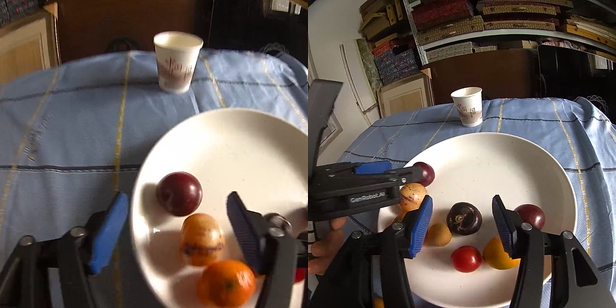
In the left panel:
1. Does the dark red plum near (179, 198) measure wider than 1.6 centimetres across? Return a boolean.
True
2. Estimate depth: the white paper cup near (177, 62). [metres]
Roughly 0.244 metres
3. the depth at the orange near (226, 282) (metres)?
Roughly 0.101 metres
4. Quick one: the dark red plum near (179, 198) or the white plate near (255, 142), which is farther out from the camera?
The white plate
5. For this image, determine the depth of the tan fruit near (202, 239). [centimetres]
Roughly 11.8 centimetres
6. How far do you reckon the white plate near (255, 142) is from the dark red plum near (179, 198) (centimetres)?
Roughly 13.8 centimetres
